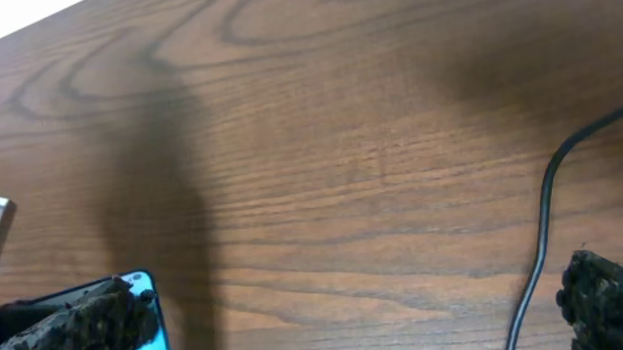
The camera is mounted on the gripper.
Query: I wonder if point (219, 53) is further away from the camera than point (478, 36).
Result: Yes.
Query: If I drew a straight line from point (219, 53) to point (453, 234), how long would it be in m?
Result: 0.246m.
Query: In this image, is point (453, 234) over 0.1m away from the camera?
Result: Yes.
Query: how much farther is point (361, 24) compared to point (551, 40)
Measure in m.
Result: 0.060m.
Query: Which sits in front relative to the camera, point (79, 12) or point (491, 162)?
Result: Point (491, 162).
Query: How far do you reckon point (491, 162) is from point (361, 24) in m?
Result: 0.141m.
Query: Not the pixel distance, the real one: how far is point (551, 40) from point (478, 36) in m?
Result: 0.044m.
